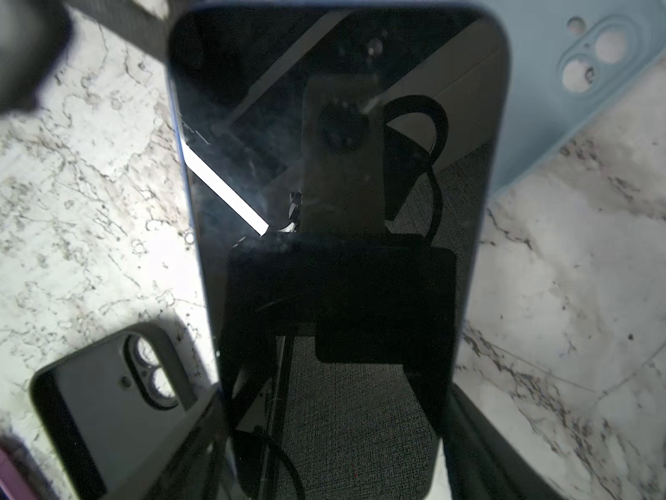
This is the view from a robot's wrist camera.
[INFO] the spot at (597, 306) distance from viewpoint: 5.1 in
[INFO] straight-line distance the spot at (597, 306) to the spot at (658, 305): 1.1 in
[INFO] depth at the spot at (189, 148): 2.6 in
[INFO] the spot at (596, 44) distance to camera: 4.7 in
